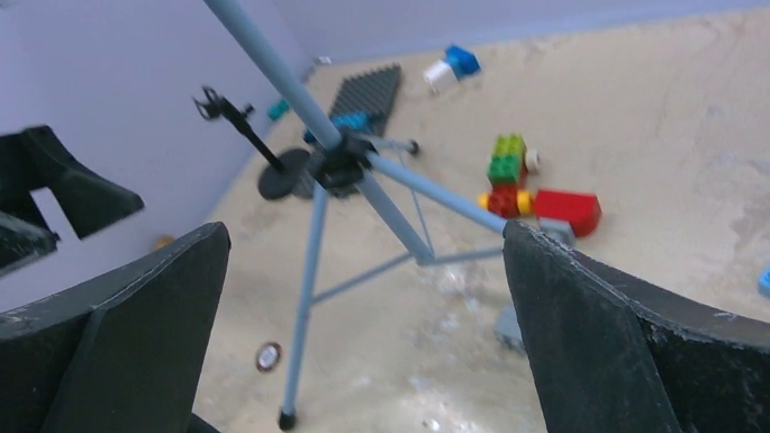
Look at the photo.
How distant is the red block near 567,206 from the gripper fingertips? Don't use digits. forty-three centimetres
